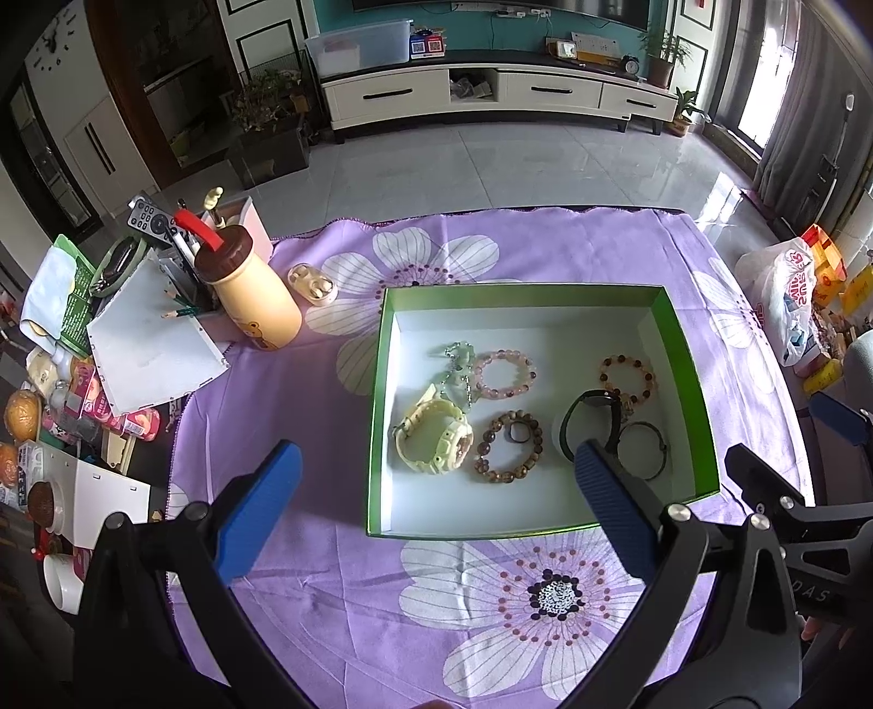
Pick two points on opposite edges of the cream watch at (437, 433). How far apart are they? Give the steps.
Actual size ≈ 6.4 cm
Endpoints: (410, 468), (458, 408)
Apparent size = √((458 - 410)² + (468 - 408)²) = 77 px
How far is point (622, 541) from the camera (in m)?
0.070
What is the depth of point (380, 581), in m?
0.230
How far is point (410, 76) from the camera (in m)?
1.182
